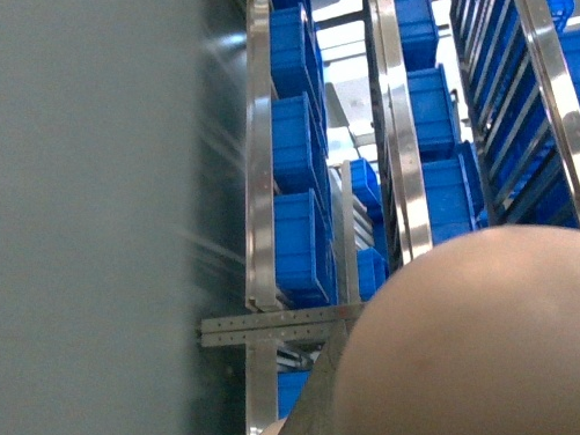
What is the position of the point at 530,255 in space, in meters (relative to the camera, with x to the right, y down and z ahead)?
(0.039, 0.006, 0.072)

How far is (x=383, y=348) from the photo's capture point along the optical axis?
7.3cm

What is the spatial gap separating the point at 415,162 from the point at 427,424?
156.0 cm

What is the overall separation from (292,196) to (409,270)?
167.3 centimetres

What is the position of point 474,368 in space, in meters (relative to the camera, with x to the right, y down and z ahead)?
(0.026, 0.022, 0.064)

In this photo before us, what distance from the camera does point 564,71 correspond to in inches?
60.70

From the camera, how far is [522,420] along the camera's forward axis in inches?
2.34

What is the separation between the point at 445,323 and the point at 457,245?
0.017 meters

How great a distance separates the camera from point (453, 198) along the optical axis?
155.8cm

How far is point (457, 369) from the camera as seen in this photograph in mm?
65

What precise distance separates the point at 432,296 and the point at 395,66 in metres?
1.786

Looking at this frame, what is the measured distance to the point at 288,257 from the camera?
1.663 meters

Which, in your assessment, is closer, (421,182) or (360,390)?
(360,390)

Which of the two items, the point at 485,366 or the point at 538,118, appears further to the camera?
the point at 538,118

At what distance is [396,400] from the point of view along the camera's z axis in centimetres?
6.8

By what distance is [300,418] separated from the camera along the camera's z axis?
0.080 m

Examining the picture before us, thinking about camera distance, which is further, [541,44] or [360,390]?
[541,44]

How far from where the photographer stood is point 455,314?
70 mm

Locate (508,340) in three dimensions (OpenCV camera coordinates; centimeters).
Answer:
(3.2, 1.8, 6.4)
